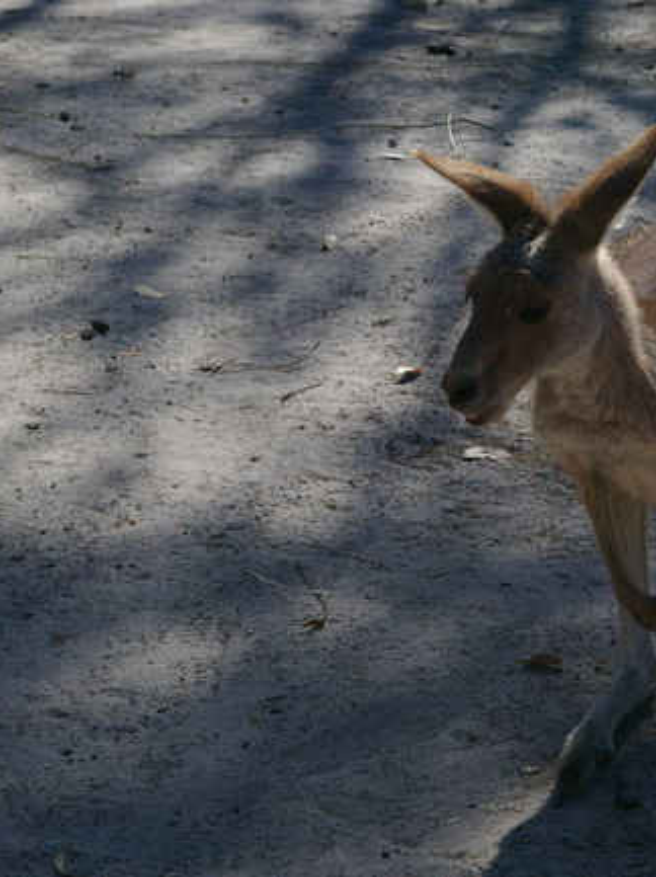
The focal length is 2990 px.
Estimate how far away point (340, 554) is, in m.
3.045
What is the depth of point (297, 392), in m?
3.407
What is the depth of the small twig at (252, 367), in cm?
349.0
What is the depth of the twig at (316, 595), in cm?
296.6
